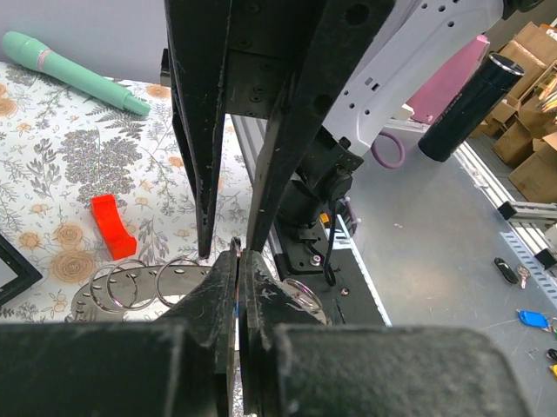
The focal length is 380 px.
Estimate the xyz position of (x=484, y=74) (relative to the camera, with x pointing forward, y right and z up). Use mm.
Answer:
(692, 363, 238)

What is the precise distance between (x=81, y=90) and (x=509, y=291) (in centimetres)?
74.0

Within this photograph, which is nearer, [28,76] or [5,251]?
[5,251]

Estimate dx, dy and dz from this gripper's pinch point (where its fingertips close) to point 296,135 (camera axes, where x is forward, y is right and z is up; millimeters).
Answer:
(-4, 21, 48)

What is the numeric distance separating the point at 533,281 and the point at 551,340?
0.109m

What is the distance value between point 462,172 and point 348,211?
0.369m

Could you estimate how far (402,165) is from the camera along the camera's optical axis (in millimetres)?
747

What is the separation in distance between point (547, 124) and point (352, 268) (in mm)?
3067

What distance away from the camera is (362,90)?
40.7 cm

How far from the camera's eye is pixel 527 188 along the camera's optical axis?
2714 millimetres

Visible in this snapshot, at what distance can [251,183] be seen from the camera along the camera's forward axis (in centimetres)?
56.1

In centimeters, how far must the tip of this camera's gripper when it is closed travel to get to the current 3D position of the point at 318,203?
35.3

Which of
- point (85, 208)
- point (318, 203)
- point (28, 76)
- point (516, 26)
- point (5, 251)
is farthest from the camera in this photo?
point (516, 26)

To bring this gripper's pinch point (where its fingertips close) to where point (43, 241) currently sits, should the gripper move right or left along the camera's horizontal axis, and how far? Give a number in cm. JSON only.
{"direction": "left", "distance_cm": 23.8}

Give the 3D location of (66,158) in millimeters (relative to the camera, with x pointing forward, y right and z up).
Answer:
(464, -276, 65)

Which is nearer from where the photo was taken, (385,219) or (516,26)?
(385,219)

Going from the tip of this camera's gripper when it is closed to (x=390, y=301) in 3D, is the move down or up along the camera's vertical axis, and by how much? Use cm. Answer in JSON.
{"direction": "down", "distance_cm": 10.3}

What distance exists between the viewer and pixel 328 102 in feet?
0.457

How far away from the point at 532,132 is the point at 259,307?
343.7 centimetres

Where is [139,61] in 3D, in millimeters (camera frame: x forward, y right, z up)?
(633, -242, 257)

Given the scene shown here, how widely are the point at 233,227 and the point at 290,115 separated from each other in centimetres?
36.6

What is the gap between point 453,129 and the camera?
2.484 feet

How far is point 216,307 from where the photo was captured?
0.084 m

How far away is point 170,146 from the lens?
55.0cm

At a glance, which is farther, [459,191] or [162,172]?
[459,191]

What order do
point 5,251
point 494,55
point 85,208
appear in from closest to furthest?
point 5,251 < point 85,208 < point 494,55

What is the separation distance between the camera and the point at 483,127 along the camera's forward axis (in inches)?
130.17
